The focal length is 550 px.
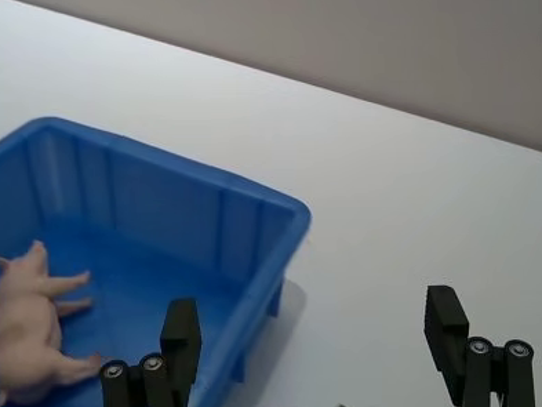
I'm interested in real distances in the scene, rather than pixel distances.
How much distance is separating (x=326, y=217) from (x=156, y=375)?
0.264 m

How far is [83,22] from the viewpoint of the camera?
588 millimetres

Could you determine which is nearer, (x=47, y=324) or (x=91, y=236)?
(x=47, y=324)

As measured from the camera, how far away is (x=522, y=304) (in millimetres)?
357

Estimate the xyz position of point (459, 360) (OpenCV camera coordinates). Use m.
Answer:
(0.053, 0.044, 0.152)

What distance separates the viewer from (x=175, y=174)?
309 millimetres

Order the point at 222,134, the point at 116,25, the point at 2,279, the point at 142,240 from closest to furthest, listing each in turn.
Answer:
the point at 2,279
the point at 142,240
the point at 222,134
the point at 116,25

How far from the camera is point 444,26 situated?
471mm

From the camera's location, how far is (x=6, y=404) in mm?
267

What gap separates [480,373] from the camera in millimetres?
145

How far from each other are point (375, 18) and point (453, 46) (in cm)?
7.5

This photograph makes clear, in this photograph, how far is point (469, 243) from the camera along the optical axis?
15.62 inches

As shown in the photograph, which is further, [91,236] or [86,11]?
[86,11]

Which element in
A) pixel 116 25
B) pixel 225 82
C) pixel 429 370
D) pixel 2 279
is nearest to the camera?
pixel 2 279

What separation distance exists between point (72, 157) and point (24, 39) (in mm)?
285

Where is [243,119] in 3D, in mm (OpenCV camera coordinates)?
(-24, -76, 485)

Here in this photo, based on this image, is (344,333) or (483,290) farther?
(483,290)

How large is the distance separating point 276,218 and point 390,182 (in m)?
0.172

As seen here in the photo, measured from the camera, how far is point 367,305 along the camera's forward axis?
0.344 metres

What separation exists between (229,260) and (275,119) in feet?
0.635

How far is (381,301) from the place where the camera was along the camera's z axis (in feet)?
1.141

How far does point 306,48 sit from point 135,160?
0.279 meters

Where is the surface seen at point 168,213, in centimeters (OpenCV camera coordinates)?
(-6.1, 0.5, 32.9)
